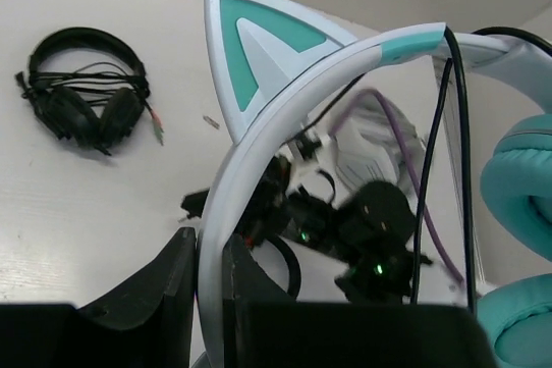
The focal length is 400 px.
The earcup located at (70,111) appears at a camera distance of 0.50 meters.
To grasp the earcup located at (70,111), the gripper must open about 0.04 meters.
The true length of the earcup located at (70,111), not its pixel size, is 0.09 meters.
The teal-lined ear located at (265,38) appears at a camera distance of 0.12 meters.
